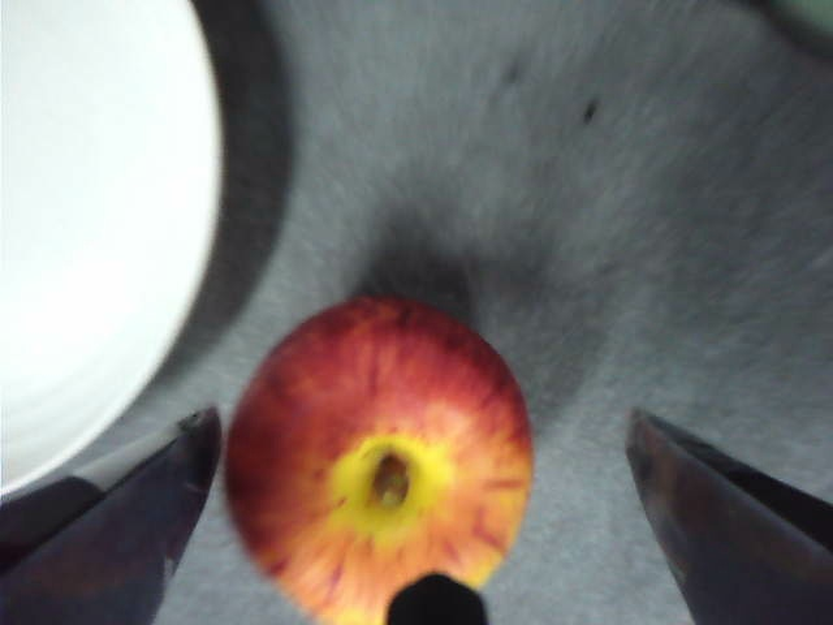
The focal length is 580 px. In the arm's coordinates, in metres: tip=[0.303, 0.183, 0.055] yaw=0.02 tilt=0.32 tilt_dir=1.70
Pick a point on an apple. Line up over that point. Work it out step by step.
Apple: at (380, 448)
Where the gripper would land: (426, 424)
Error right in the picture ≈ -0.009 m
Error up in the picture ≈ -0.002 m
Picture right, in the arm's axes = (cos(yaw), sin(yaw)) = (cos(0.02), sin(0.02)) = (1.000, 0.020)
Picture up, in the arm's axes = (-sin(yaw), cos(yaw)) = (-0.020, 1.000)
Move = error right × picture right + error up × picture up = -0.009 × (1.000, 0.020) + (-0.002) × (-0.020, 1.000) = (-0.009, -0.002) m
Target = tip + move = (0.303, 0.183) + (-0.009, -0.002) = (0.294, 0.181) m
Distance to move = √((-0.009)² + (-0.002)²) = 0.009 m
Lined up already (within 0.02 m)? 0.009 < 0.02, so yes
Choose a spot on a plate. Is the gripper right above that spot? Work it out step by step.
Plate: at (111, 117)
Where the gripper would land: (426, 424)
Error right in the picture ≈ -0.090 m
Error up in the picture ≈ 0.077 m
Picture right, in the arm's axes = (cos(yaw), sin(yaw)) = (cos(0.02), sin(0.02)) = (1.000, 0.020)
Picture up, in the arm's axes = (-sin(yaw), cos(yaw)) = (-0.020, 1.000)
Move = error right × picture right + error up × picture up = -0.090 × (1.000, 0.020) + 0.077 × (-0.020, 1.000) = (-0.092, 0.075) m
Target = tip + move = (0.303, 0.183) + (-0.092, 0.075) = (0.211, 0.258) m
Distance to move = √((-0.092)² + 0.075²) = 0.119 m
Lined up (within 0.02 m)? 0.119 ≥ 0.02, so no
